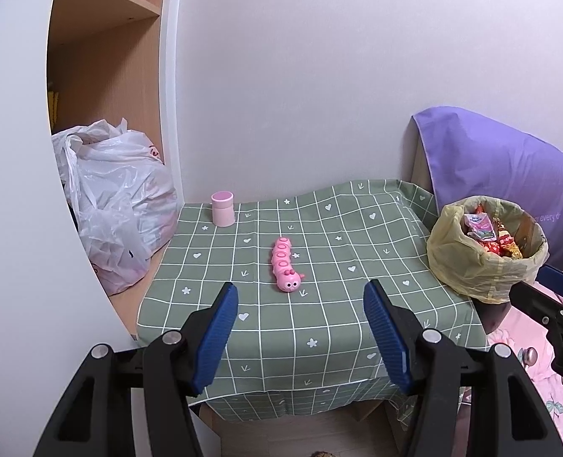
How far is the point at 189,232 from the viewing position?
54.0 centimetres

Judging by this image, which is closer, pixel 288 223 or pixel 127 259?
pixel 127 259

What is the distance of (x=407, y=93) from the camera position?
52.3cm

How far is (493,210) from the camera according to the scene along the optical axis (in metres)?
0.44

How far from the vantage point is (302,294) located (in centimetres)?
40.5

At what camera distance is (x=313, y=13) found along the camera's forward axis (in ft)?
1.36

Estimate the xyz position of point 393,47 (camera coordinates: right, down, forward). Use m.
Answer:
(0.255, -0.429, 0.458)

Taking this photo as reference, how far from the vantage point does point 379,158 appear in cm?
62.0

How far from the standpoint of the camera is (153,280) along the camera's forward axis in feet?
1.34

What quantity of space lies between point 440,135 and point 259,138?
0.45 m

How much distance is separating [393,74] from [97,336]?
74.3 centimetres

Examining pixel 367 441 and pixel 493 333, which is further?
pixel 367 441

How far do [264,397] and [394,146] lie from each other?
66.5 cm

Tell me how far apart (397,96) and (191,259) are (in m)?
0.59

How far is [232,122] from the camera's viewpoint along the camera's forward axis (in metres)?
0.55

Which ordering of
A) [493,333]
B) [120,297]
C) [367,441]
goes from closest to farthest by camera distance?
[120,297] < [493,333] < [367,441]

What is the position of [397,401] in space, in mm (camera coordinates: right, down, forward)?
(317, 491, 553)

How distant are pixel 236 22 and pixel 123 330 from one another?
60.3 centimetres

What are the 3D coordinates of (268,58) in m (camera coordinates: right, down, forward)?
(-0.035, -0.367, 0.473)

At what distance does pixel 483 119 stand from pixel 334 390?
792mm

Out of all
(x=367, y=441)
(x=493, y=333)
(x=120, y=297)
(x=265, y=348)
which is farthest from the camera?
(x=367, y=441)

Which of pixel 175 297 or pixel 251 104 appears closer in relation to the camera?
pixel 175 297

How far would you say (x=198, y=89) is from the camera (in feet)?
1.63
